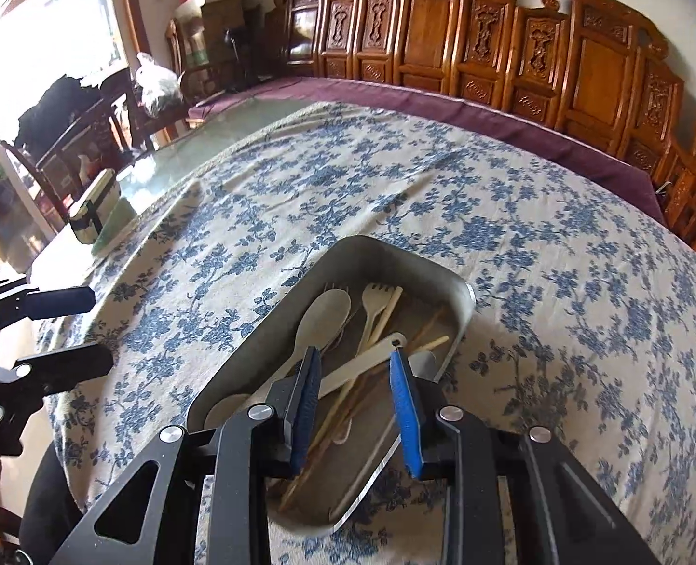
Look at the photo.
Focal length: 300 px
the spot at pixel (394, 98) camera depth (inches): 36.4
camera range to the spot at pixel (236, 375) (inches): 7.7
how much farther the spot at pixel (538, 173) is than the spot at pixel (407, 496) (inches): 8.9
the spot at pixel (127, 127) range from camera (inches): 40.3
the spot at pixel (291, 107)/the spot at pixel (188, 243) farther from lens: spot at pixel (291, 107)
